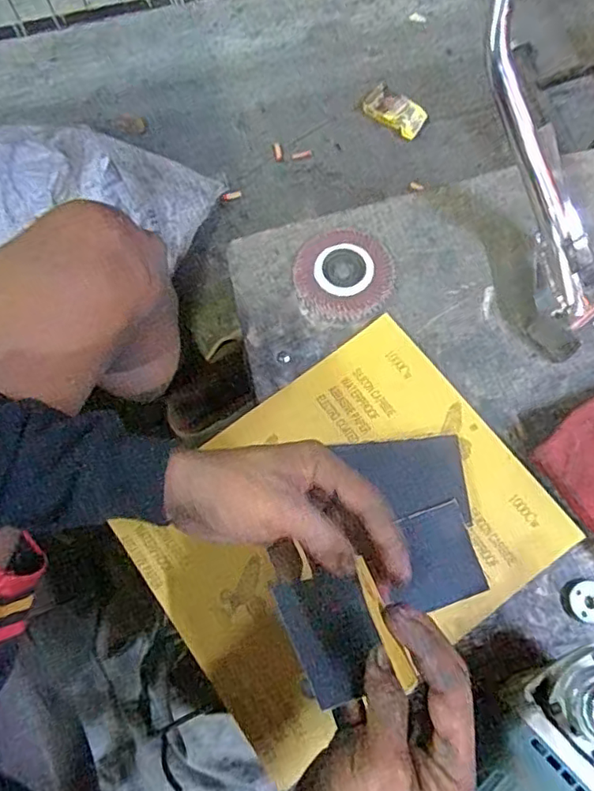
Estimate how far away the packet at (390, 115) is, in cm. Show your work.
Opposite edges: (367, 94), (422, 128)
True size ≈ 11.7 cm
Apparent size = √((422 − 367)² + (128 − 94)²) = 65 px
Focal length ≈ 600 px
Depth = focal length × true size / apparent size = 600 × 11.7 / 65 = 108.0 cm
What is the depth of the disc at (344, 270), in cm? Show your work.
Opposite edges: (292, 276), (395, 276)
True size ≈ 8.8 cm
Apparent size = 395 − 292 = 103 px
Depth = focal length × true size / apparent size = 600 × 8.8 / 103 = 51.3 cm
